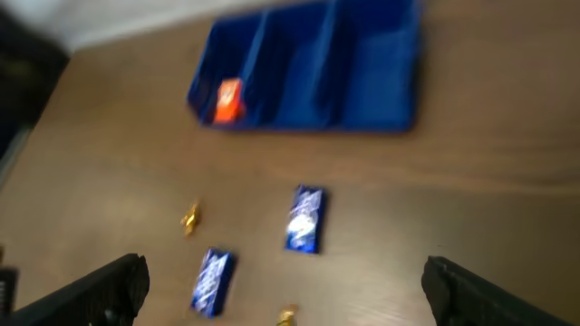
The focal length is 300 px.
Query: In tool terms, how much left/right and up/down until the tool tip points at the tray near 372,62 (millimeters)?
Result: 104 to the right, 8 up
Query: Estimate the distance between the camera and the tray near 372,62. Answer in millimeters.
Result: 392
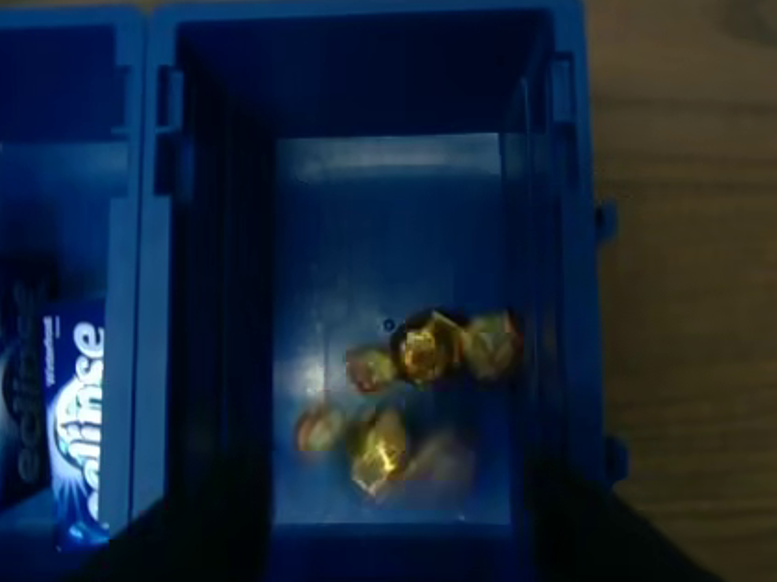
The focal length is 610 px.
Query: In tool terms, how much left/right and up/down until the tool tip points at the blue tray near 367,10 (millimeters)?
Result: 9 to the left, 58 up
Query: Estimate the distance between the camera and the blue tray near 367,10. Answer in millimeters.
Result: 136
